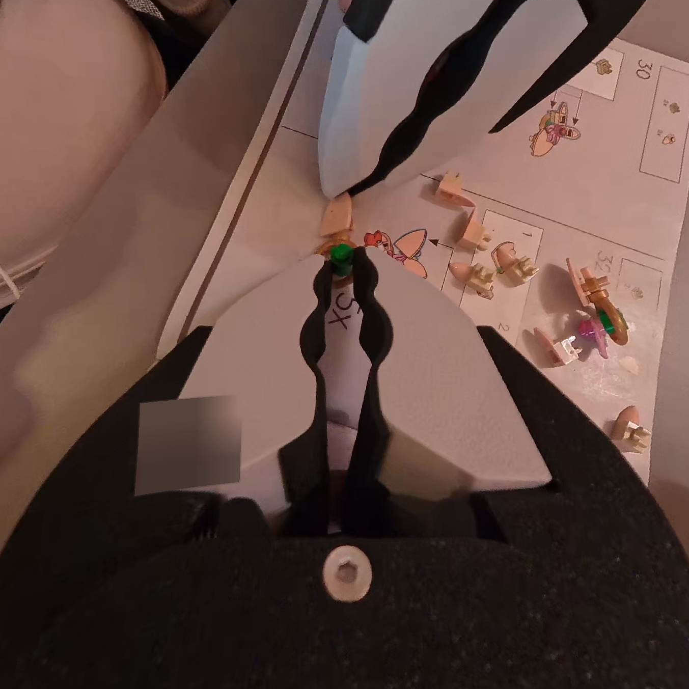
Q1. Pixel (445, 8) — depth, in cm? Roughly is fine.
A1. 9 cm

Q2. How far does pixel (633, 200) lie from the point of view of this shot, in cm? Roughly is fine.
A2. 16 cm

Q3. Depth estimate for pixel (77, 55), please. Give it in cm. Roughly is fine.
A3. 19 cm

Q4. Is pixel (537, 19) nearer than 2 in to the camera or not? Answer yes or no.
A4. No

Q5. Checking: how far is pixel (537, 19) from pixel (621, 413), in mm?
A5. 134 mm

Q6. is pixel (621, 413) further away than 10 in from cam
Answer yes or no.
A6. No

